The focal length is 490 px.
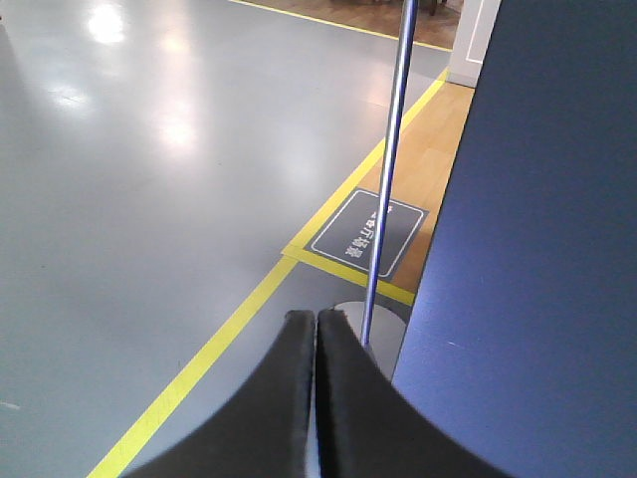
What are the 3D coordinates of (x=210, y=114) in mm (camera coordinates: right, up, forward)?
(-529, 528, 2421)

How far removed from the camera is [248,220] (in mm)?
1760

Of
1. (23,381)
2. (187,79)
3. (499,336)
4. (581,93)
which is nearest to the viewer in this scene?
(581,93)

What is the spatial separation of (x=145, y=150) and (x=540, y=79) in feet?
6.292

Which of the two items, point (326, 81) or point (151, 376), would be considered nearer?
point (151, 376)

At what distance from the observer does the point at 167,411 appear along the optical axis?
3.807 ft

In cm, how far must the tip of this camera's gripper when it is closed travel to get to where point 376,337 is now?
123.8

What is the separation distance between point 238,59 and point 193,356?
221.4 centimetres

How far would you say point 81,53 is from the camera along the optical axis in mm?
2932

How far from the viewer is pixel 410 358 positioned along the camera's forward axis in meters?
0.698

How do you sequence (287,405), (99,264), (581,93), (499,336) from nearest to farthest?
(287,405) → (581,93) → (499,336) → (99,264)

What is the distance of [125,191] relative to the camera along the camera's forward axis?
185.3cm

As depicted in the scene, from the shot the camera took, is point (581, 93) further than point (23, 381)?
No

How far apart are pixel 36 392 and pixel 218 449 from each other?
4.431 ft

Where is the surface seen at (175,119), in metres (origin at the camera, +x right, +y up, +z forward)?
(-0.675, 0.482, 2.341)

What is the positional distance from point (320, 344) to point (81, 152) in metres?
2.207

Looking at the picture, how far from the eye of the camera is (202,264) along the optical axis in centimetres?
156.5

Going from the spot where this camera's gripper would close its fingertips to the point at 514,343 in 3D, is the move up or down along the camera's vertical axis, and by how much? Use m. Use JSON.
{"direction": "down", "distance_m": 0.117}

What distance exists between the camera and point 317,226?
174.6 cm

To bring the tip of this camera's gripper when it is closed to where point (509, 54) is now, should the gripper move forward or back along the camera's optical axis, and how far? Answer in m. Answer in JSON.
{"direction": "forward", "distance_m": 0.308}

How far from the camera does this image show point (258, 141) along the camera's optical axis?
222.3 centimetres

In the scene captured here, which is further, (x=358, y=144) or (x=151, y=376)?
(x=358, y=144)

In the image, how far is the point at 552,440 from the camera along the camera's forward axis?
25.83 inches

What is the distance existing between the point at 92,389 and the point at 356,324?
67.8 centimetres

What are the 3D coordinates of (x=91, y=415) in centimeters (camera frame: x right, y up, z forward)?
(-52.3, -44.8, 114.4)

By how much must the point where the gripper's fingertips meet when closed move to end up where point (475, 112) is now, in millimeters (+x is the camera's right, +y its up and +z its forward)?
(149, 134, 349)

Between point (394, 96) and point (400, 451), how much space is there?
0.835 metres
